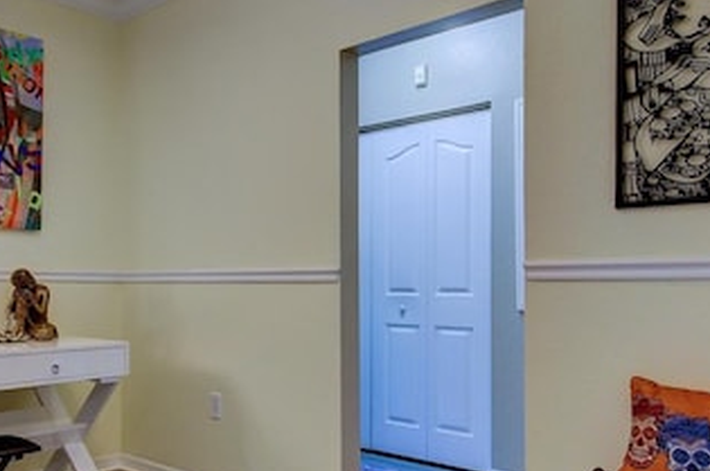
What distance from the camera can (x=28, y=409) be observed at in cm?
319

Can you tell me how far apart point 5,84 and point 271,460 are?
7.32ft

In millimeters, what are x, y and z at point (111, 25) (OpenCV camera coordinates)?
(-1401, -1204, 3895)

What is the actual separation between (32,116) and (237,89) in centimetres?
107

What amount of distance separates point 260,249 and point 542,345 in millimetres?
1345

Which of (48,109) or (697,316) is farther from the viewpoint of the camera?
(48,109)

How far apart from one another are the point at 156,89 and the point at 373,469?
2.46 m

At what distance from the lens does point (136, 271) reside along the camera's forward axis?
378 cm

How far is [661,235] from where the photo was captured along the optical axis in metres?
2.22

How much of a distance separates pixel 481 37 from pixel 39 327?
2729 millimetres

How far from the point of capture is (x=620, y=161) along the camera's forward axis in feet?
7.50

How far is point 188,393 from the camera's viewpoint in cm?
348

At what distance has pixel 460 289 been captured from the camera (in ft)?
13.4

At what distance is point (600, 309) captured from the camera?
2.32 meters

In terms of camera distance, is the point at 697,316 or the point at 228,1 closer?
the point at 697,316

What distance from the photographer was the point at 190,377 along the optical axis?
3471 mm

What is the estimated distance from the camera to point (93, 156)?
12.2 feet

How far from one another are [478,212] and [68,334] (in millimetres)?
2317

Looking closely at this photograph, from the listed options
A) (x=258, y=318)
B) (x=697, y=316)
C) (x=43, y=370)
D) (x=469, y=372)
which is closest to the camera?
(x=697, y=316)

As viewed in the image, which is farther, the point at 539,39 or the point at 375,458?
the point at 375,458

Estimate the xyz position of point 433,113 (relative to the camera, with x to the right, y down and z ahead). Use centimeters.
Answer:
(42, -69, 418)

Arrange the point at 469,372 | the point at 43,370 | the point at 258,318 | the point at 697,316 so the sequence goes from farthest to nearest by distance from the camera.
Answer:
the point at 469,372, the point at 258,318, the point at 43,370, the point at 697,316

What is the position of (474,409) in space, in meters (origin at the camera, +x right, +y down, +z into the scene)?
(0.63, 0.95, 3.96)
